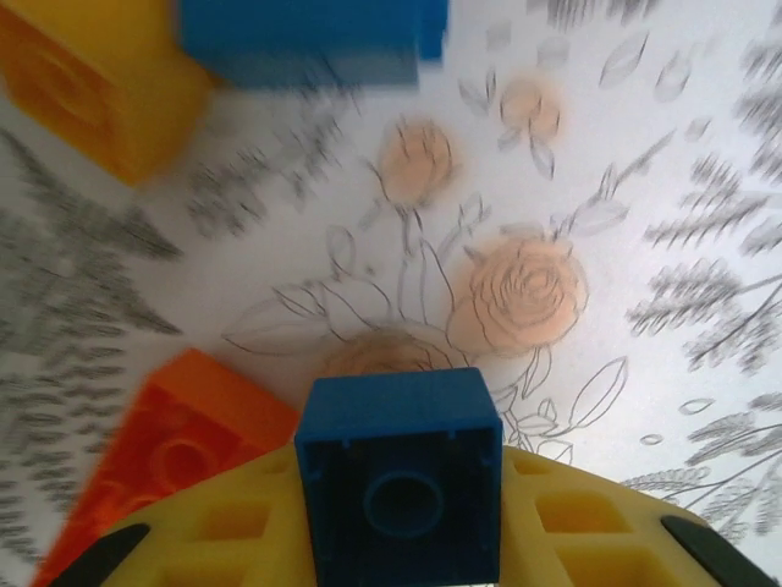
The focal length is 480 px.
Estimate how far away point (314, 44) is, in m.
0.074
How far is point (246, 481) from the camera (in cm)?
7.6
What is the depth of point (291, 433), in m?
0.106
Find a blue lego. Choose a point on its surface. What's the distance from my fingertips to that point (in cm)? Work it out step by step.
Where the fingertips would meet: at (404, 468), depth ~ 9.4 cm
Blue lego: at (400, 449), depth ~ 7.7 cm
Forward = object depth - fingertip depth = 7.7 - 9.4 = -1.7 cm
Right of the fingertips ~ -0.1 cm
Down from the fingertips ~ -0.9 cm
Distance = sqrt(forward**2 + right**2 + down**2) = sqrt((-1.7)**2 + (-0.1)**2 + (-0.9)**2) = 1.9 cm
